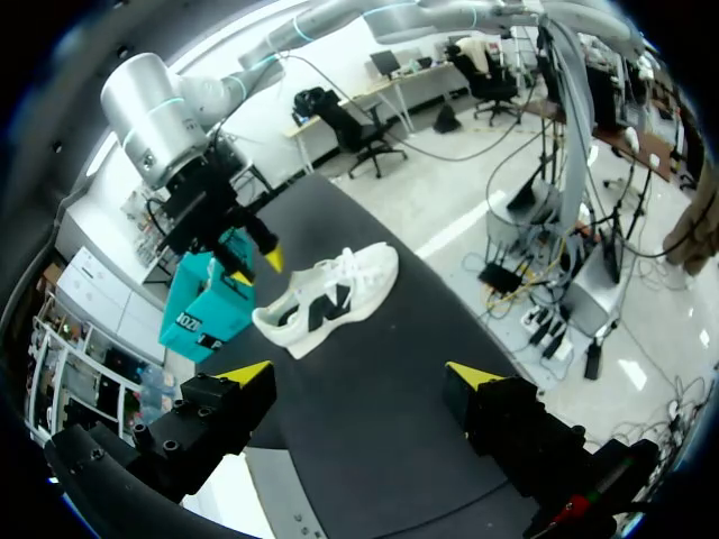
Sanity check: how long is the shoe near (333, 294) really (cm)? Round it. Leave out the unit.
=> 28
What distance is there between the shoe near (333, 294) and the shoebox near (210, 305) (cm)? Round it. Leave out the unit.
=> 33
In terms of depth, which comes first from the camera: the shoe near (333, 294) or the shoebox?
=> shoe
